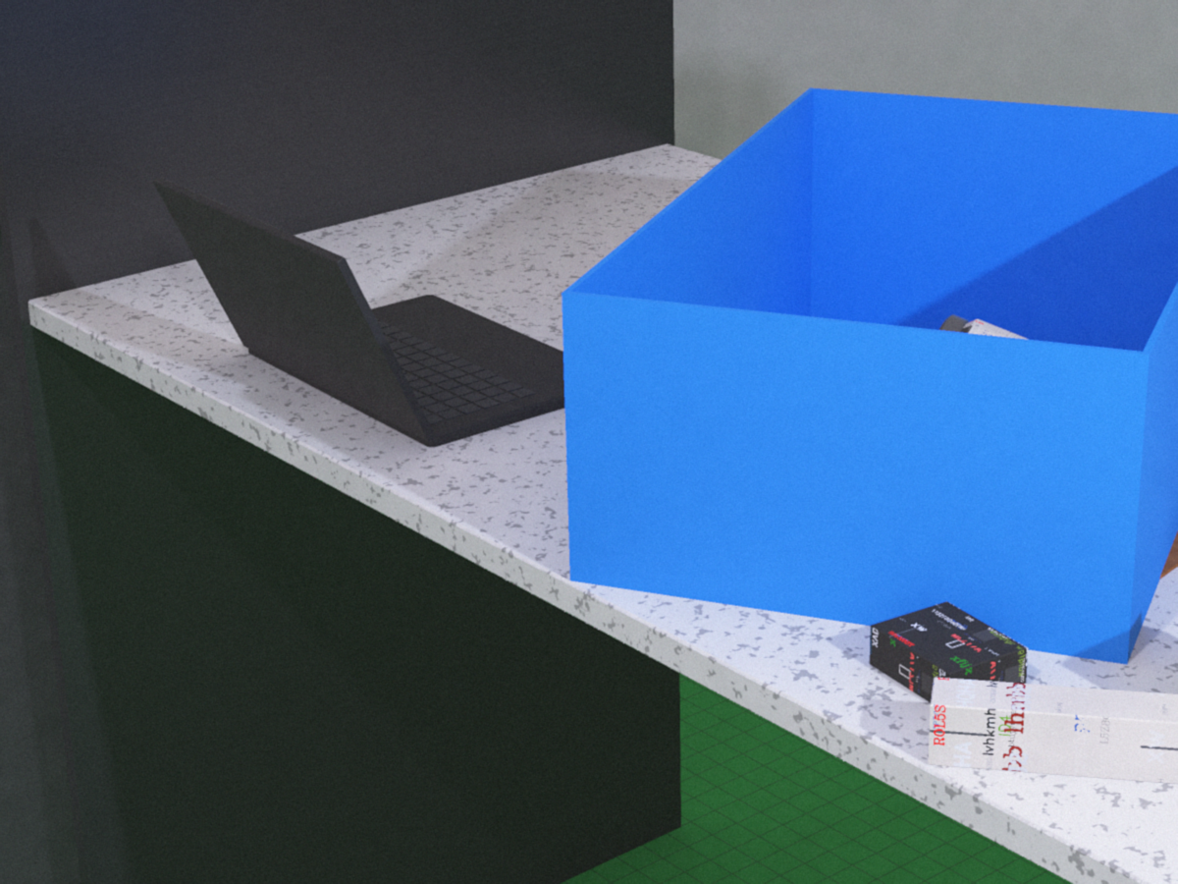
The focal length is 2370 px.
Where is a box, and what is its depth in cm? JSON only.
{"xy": [944, 649], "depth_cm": 154.2}
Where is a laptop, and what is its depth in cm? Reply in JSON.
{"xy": [344, 342], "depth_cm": 195.1}
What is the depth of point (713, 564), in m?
1.670
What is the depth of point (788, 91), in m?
4.302
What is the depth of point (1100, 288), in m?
2.112
